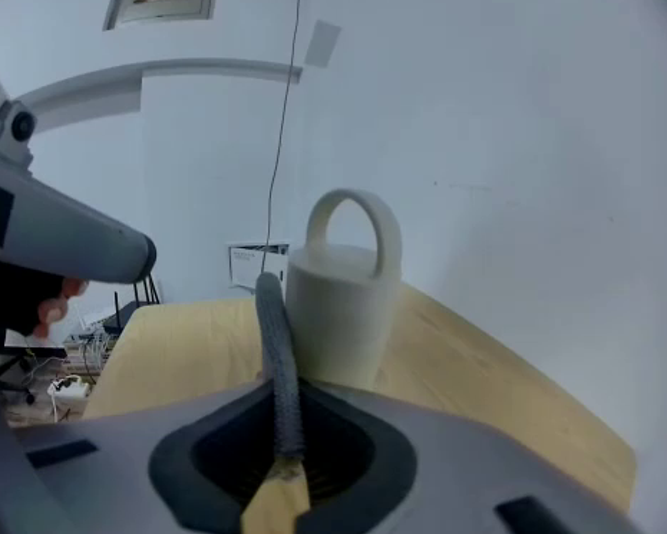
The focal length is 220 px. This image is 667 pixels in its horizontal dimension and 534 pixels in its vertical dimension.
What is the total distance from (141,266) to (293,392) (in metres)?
0.09

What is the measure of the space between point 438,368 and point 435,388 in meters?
0.04

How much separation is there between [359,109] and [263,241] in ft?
2.18

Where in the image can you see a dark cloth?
[276, 335]

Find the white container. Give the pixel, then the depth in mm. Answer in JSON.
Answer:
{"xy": [339, 306], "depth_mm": 91}

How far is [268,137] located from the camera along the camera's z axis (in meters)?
0.81

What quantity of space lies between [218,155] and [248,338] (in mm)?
795

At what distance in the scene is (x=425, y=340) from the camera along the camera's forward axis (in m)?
0.34

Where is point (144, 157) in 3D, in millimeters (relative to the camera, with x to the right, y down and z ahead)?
(-727, -455, 602)

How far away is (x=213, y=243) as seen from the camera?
855mm

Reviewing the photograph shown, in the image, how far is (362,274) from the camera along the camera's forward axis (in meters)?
0.10

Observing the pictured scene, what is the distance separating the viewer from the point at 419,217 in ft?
1.63

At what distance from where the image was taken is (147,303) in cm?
70.4

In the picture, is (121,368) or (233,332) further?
(233,332)

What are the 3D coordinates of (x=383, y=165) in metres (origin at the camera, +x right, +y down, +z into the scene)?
(0.144, -0.275, 0.574)

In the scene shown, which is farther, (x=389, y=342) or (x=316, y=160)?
(x=316, y=160)

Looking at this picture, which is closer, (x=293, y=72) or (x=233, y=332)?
(x=233, y=332)

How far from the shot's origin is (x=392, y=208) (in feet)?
1.88

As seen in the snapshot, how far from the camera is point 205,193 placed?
0.77 metres
